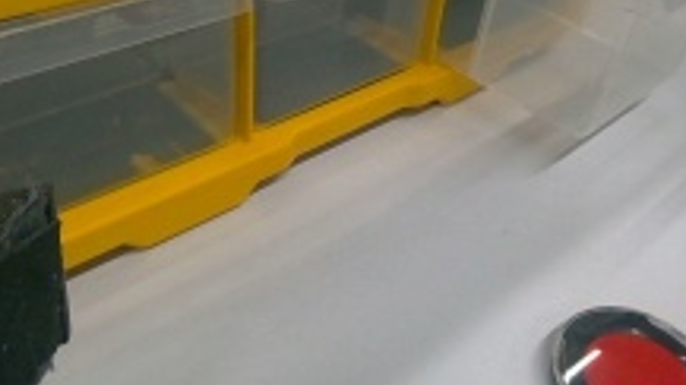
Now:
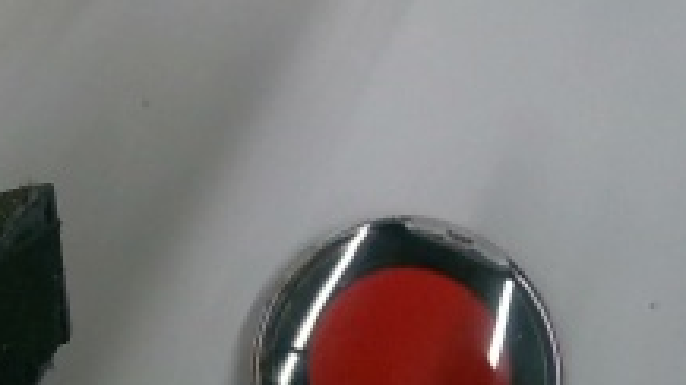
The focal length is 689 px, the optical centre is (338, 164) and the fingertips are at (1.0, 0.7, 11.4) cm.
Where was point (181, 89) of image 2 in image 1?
[523, 231]
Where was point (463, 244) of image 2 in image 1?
[677, 336]
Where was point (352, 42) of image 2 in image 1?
[625, 238]
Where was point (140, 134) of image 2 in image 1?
[498, 242]
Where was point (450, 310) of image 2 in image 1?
[666, 360]
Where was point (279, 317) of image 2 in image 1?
[572, 331]
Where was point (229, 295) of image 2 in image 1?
[538, 323]
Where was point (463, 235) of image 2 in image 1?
[679, 332]
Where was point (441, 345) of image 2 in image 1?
[659, 372]
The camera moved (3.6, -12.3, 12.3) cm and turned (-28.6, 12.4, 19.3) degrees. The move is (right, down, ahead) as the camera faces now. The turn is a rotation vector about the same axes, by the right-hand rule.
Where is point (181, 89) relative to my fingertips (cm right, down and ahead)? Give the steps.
Same point in image 1: (523, 231)
Lens distortion: small
Without the rotation = (523, 231) rotated by (28.6, -12.4, -19.3) degrees = (331, -166)
Parallax in y = -166 - 89 = -255 px
Pixels from centre = -166 - 164 = -330 px
Depth = (focal length * move down - pixels from centre * move ahead) / parallax = (689 * (-12.3) - (-330) * 12.3) / (-255) = (-8474.7 - (-4059)) / (-255) = -4415.7 / (-255) = 17.3 cm
Right of the camera = (x - centre x) * depth / focal length = (181 - 338) * 17.3 / 689 = -3.9 cm
Down from the camera = (y - centre y) * depth / focal length = (89 - 164) * 17.3 / 689 = -1.9 cm
From the fingertips = (right, down, depth) - fingertips = (-3.9, -1.9, 17.3) - (1.0, 0.7, 11.4) = (-4.9, -2.6, 5.9) cm
Would closing now pinch that exact spot? no
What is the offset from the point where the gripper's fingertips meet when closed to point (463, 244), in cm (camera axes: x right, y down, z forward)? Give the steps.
Same point in image 1: (677, 336)
Lens distortion: small
Without the rotation = (677, 336) rotated by (28.6, -12.4, -19.3) degrees = (494, -104)
Parallax in y = -104 - 244 = -348 px
Pixels from centre = -104 - 164 = -268 px
Depth = (focal length * move down - pixels from centre * move ahead) / parallax = (689 * (-12.3) - (-268) * 12.3) / (-348) = (-8474.7 - (-3296.4)) / (-348) = -5178.3 / (-348) = 14.9 cm
Right of the camera = (x - centre x) * depth / focal length = (463 - 338) * 14.9 / 689 = 2.7 cm
Down from the camera = (y - centre y) * depth / focal length = (244 - 164) * 14.9 / 689 = 1.7 cm
From the fingertips = (right, down, depth) - fingertips = (2.7, 1.7, 14.9) - (1.0, 0.7, 11.4) = (1.7, 1.0, 3.5) cm
Would closing now pinch that exact spot? no
